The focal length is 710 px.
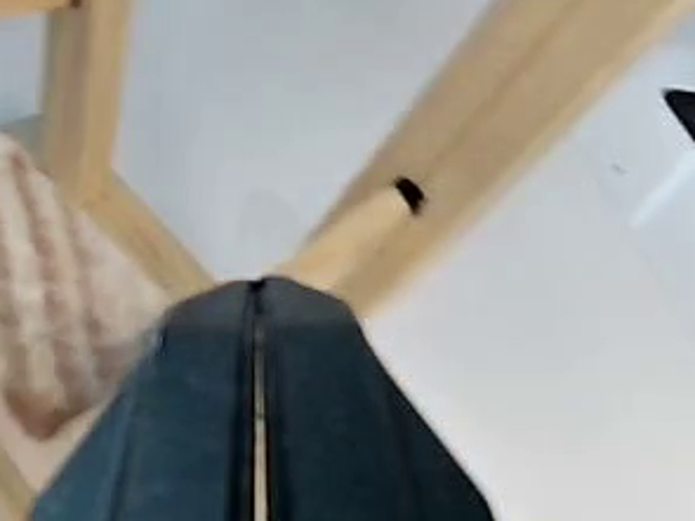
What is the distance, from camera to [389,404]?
0.071 m

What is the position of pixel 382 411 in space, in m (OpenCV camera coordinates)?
(0.003, 0.015, 0.070)

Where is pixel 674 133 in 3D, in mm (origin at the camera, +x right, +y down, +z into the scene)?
(256, -101, 621)

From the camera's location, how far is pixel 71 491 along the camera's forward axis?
6.1 cm

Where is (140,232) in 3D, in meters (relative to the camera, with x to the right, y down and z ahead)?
(-0.105, -0.015, 0.353)

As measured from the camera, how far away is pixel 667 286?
48.9cm

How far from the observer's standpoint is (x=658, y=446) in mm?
397

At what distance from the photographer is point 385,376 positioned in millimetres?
75

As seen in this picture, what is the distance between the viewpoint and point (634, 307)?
46.4 cm

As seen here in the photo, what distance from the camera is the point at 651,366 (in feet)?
1.425

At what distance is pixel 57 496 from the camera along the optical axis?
0.061 m

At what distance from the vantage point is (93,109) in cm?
29.8

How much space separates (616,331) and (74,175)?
12.48 inches
